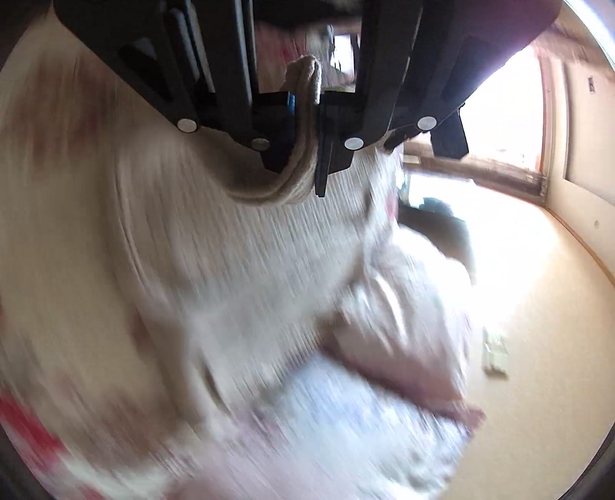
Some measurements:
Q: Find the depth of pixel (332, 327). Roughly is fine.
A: I'd estimate 0.43 m.
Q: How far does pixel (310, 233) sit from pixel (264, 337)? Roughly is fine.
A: Close to 0.16 m.
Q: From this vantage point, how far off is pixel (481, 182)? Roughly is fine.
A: Maybe 2.48 m.
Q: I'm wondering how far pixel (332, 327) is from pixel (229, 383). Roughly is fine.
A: Best guess: 0.23 m.
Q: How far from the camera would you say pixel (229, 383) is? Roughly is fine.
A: Looks like 0.23 m.
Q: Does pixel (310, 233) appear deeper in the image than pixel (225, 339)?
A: Yes
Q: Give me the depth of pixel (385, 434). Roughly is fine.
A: It's roughly 0.25 m from the lens.
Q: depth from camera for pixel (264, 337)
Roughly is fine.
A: Looks like 0.29 m.
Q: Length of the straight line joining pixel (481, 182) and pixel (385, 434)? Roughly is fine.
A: My estimate is 3.32 m.
